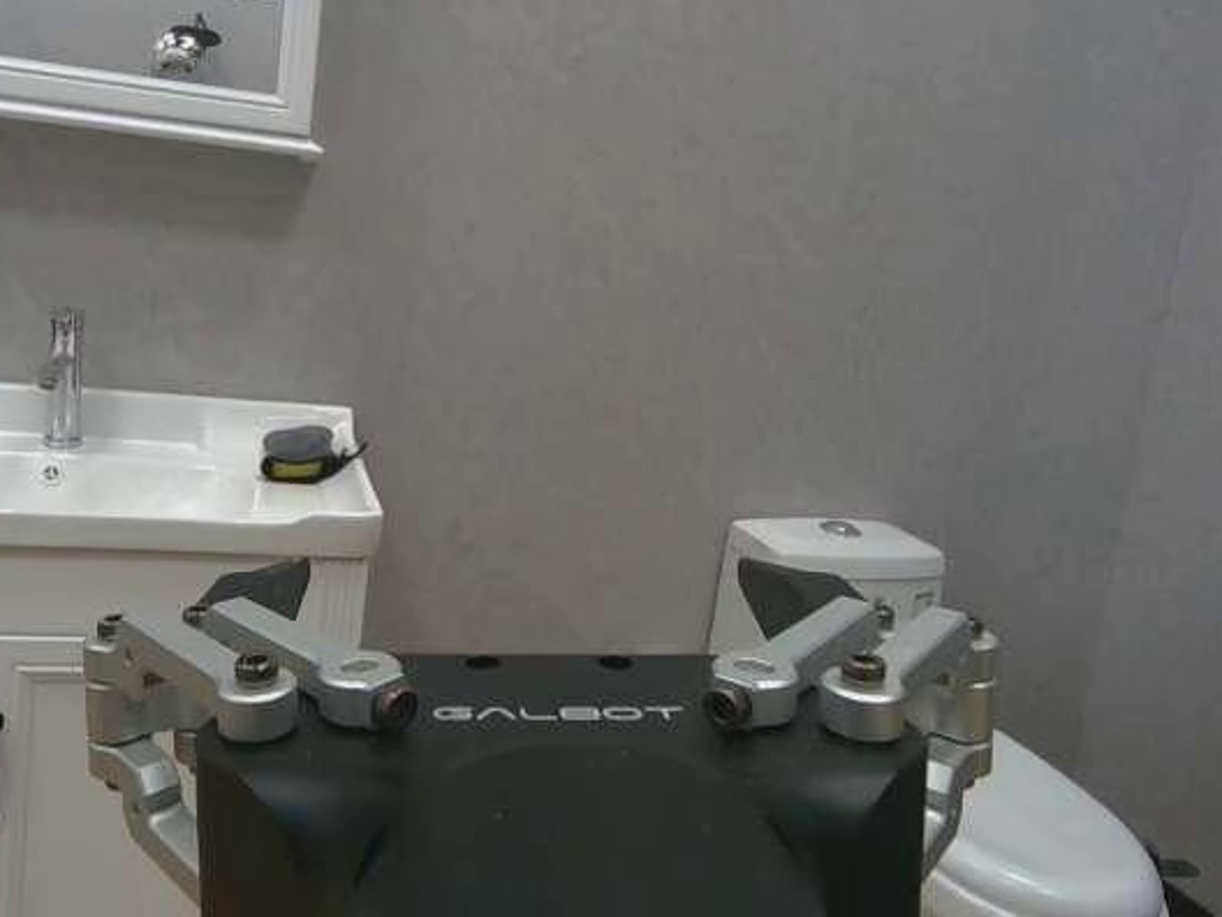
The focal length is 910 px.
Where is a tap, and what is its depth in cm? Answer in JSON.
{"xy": [59, 373], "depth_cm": 115.4}
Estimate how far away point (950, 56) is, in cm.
154.2
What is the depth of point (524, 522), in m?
1.496
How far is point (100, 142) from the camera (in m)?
1.262
